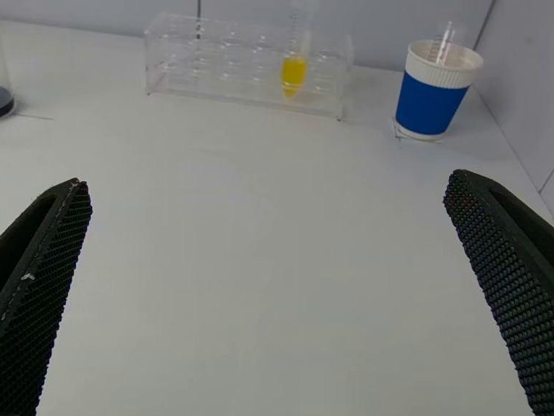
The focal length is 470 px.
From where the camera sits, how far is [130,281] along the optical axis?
335 millimetres

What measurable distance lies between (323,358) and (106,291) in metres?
0.155

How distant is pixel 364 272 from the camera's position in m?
0.377

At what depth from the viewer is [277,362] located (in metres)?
0.303

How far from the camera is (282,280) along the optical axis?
0.357 m

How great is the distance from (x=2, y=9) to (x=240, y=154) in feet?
1.632

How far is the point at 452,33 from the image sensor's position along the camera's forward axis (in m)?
0.684

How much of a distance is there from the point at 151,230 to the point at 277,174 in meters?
0.142

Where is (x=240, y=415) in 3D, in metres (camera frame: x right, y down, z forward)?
(-0.022, 0.120, 0.271)

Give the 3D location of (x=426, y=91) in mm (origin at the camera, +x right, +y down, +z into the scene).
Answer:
(154, -121, 508)

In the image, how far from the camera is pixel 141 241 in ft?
1.202

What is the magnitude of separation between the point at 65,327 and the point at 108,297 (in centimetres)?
3.5

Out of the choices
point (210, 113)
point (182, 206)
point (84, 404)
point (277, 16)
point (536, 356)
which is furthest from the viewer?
point (277, 16)

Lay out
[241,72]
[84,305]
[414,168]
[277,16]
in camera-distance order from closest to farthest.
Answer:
[84,305]
[414,168]
[241,72]
[277,16]

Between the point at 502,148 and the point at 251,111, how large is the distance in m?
0.289

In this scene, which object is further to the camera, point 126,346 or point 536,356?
point 126,346

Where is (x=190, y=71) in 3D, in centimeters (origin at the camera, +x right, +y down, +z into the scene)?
(-10.6, -16.6, 56.5)

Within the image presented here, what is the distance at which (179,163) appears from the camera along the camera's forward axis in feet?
1.493

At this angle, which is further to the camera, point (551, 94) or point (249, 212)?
point (551, 94)

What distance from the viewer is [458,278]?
386 millimetres

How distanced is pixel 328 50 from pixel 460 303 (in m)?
0.457

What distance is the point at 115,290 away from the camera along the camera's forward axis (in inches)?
12.83

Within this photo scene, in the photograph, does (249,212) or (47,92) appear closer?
(249,212)
